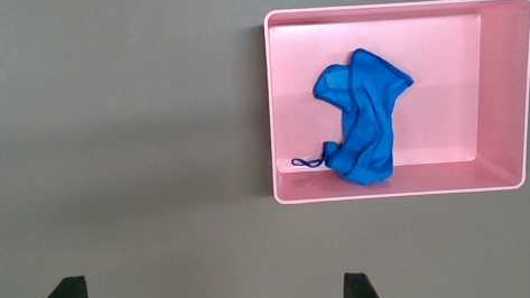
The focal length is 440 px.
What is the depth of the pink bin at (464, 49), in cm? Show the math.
True size ≈ 32.8 cm
Opposite edges: (270, 107), (528, 91)
Apparent size = √((528 − 270)² + (107 − 91)²) = 258 px
Depth = focal length × true size ÷ apparent size = 440 × 32.8 ÷ 258 = 55.9 cm
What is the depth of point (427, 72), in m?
0.618
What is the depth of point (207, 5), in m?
0.605
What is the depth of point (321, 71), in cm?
62.0
